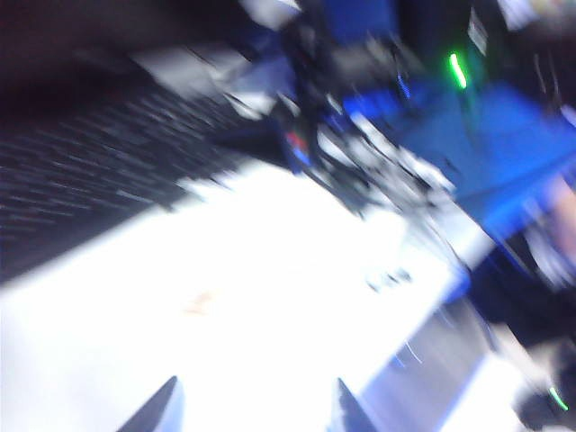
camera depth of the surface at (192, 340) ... 452 mm
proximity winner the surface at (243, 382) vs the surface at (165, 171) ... the surface at (243, 382)
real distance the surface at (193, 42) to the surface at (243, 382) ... 395 mm
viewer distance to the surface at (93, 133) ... 522 mm
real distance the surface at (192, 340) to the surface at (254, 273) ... 114 mm
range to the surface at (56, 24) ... 361 mm
